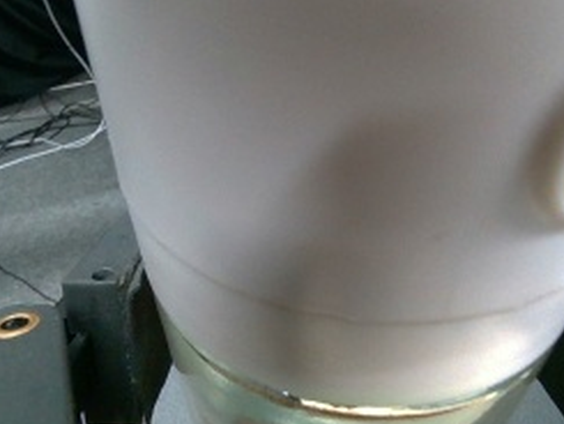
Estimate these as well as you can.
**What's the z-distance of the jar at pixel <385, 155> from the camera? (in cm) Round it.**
4

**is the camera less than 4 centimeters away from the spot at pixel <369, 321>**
Nope

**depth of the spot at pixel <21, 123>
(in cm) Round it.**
201

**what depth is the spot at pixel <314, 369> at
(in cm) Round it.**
6

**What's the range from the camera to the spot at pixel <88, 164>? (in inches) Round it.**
71

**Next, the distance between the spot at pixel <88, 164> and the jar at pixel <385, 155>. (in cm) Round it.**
191

